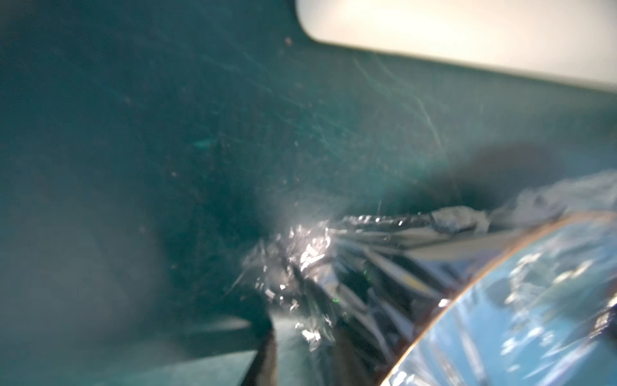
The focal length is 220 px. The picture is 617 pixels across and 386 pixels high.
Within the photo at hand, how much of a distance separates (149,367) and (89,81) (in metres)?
0.093

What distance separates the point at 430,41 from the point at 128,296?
12.3 centimetres

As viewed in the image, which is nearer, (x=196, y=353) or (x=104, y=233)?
(x=104, y=233)

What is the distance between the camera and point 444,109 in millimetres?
81

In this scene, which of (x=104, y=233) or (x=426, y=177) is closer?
(x=104, y=233)

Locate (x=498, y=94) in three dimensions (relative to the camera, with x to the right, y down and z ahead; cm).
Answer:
(7.6, -4.0, 8.5)

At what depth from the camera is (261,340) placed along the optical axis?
0.326 ft

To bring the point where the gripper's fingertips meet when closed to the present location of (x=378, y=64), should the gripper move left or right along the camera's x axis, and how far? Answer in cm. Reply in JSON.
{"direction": "right", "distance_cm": 2.3}

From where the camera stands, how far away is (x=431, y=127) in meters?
0.083

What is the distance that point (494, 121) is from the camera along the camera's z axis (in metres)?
0.090

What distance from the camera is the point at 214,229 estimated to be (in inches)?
2.91

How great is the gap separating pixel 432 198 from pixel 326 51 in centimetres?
7.3

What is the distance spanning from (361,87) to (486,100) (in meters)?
0.055

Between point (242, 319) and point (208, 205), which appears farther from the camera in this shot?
point (242, 319)

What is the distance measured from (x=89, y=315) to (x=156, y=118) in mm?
65

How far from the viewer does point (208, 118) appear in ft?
0.202

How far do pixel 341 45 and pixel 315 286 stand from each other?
0.279 feet

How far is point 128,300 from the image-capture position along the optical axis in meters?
0.072

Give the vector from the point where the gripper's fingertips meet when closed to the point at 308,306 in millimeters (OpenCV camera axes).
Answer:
(1, -5, 4)

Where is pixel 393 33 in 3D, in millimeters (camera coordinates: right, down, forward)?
(25, -45, 62)

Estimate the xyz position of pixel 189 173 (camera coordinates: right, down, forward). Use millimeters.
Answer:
(-35, -8, 65)

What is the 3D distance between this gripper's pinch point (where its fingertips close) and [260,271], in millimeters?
31

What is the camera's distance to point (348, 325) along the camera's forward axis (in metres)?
0.098

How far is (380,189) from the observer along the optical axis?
8.9 centimetres
